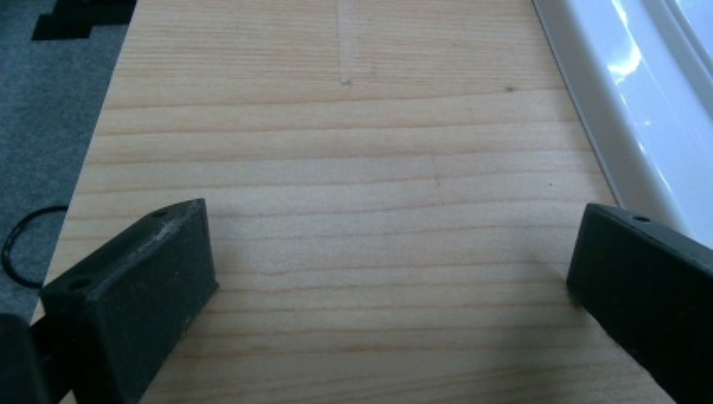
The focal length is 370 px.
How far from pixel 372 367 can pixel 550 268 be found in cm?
5.5

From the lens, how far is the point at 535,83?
0.411 feet

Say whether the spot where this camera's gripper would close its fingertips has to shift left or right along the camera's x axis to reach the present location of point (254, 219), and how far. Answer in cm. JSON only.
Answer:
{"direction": "left", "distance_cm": 3.9}

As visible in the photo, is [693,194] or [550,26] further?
[550,26]

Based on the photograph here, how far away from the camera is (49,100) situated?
0.842 meters

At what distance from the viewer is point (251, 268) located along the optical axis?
0.099m

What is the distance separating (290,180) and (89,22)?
3.828 feet

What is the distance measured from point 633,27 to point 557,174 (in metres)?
0.069

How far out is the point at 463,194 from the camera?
0.354ft

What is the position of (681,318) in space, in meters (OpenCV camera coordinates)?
(0.055, 0.020, 0.061)

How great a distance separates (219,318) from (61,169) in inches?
35.63

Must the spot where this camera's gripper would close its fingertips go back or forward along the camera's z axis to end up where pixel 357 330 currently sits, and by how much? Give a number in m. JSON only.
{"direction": "back", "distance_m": 0.021}

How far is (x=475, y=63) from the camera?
0.129 m

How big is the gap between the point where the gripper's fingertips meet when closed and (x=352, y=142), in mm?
29

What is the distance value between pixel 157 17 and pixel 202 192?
0.257 feet

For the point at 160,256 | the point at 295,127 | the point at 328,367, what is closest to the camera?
the point at 160,256

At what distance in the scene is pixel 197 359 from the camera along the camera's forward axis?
3.52 inches

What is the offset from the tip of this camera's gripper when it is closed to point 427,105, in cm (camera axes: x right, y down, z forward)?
(1.4, -4.0, 0.7)

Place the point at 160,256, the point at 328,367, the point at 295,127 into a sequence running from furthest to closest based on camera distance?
the point at 295,127 > the point at 328,367 > the point at 160,256

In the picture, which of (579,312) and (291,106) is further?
(291,106)

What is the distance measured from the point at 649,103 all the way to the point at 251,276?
5.22 inches

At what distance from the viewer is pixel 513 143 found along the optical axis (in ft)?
0.378

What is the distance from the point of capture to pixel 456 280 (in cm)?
9.8

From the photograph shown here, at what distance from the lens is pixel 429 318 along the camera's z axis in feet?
0.307

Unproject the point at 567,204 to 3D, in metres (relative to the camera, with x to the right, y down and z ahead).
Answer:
(0.062, 0.001, 0.107)

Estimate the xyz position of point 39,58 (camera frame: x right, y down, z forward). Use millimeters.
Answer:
(-782, -356, 894)

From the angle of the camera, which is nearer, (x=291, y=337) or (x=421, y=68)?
(x=291, y=337)
